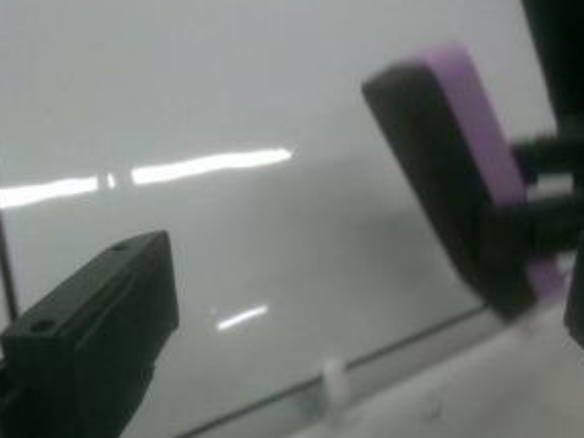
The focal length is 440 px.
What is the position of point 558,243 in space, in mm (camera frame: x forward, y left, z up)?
(145, -92, -8)

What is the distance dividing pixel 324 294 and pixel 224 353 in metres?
0.058

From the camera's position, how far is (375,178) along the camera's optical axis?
0.254m

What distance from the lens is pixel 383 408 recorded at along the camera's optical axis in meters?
0.238

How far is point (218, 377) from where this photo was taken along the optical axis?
198mm

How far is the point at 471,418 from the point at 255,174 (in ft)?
0.585

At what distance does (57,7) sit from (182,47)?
0.174ft

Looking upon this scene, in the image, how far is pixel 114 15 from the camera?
0.686 ft

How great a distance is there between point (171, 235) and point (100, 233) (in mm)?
28

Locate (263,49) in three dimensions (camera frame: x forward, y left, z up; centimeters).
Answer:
(24.0, 1.5, 9.1)

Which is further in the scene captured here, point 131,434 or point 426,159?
point 131,434

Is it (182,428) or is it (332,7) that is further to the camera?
(332,7)

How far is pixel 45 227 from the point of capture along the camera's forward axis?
0.181m

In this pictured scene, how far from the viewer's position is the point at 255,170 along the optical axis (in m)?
0.224

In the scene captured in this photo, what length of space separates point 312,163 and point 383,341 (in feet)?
0.342

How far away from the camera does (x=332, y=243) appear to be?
0.768 feet

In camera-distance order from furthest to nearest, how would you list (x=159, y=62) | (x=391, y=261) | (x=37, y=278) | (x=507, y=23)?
(x=507, y=23)
(x=391, y=261)
(x=159, y=62)
(x=37, y=278)

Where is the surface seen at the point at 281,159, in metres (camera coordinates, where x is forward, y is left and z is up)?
(0.231, 0.005, 0.031)

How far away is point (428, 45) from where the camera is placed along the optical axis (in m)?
0.300

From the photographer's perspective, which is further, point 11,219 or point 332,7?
point 332,7

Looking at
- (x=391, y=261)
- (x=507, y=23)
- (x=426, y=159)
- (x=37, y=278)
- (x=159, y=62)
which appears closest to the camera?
(x=426, y=159)

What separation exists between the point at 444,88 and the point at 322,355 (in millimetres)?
141

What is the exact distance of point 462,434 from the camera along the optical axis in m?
0.228
